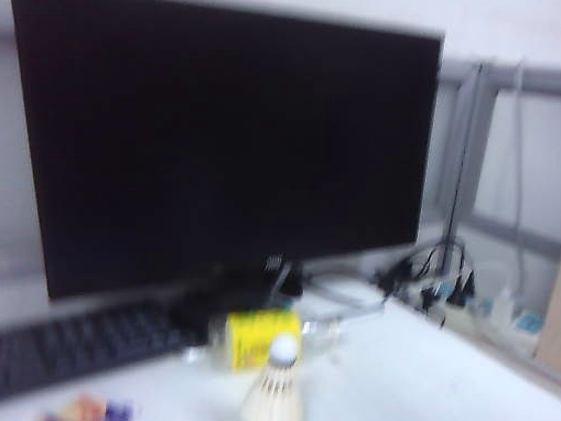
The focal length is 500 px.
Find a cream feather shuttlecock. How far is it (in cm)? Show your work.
Position in the image: (272, 409)
Edges: (246, 397), (299, 392)
Size in pixels = √((299 − 246)² + (397 − 392)²) = 53 px
Actual size ≈ 5.2 cm
Depth = focal length × actual size ÷ size in pixels = 500 × 5.2 ÷ 53 = 49.1 cm
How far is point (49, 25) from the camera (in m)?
0.48
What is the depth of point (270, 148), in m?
0.65
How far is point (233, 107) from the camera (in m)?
0.61
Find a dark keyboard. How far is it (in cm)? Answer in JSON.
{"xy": [28, 357], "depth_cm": 56.0}
